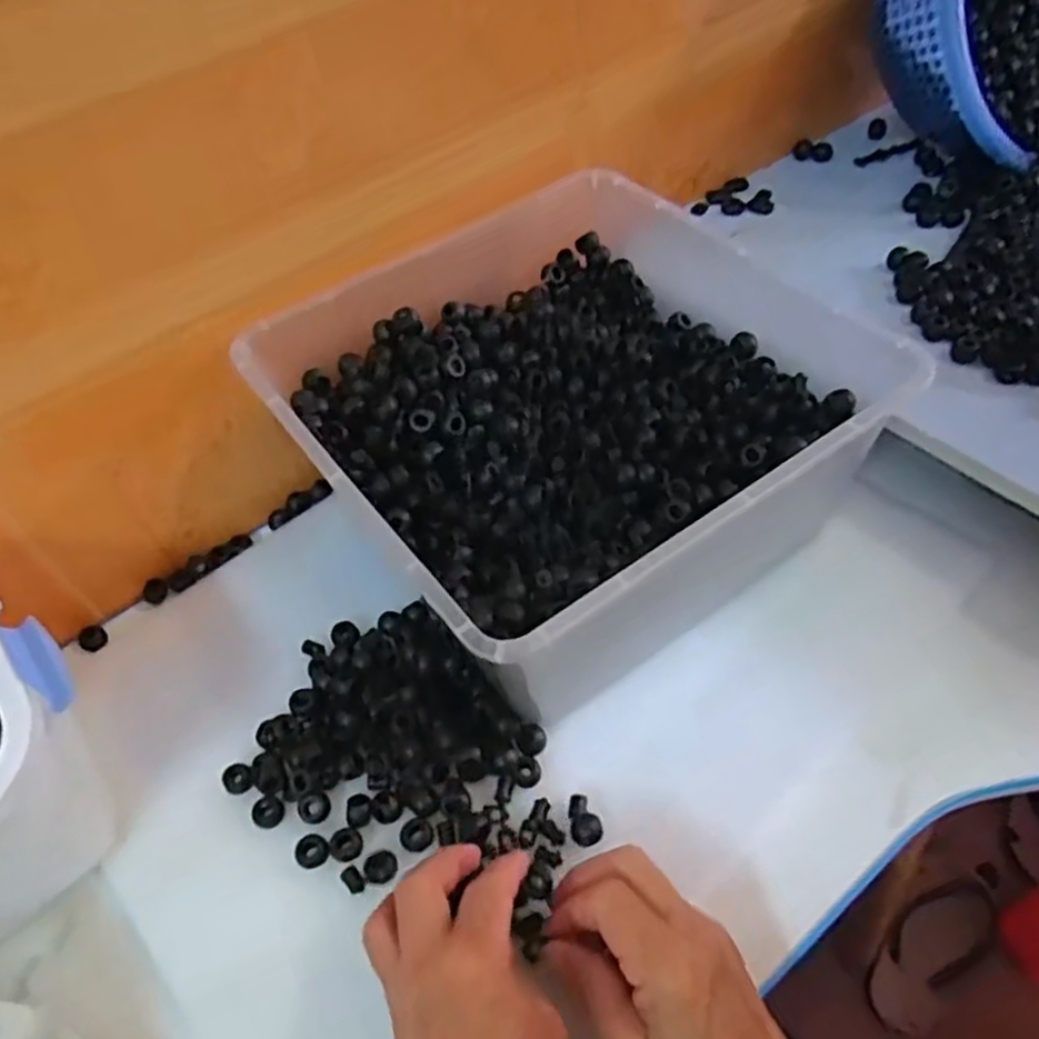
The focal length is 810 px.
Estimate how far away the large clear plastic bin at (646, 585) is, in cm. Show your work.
Opposite edges: (504, 697), (929, 358)
Real size: about 34.5 cm
Apparent size = sqrt((929 - 504)^2 + (697 - 358)^2) = 544 px
Distance = focal length * real size / apparent size = 810 * 34.5 / 544 = 51.4 cm
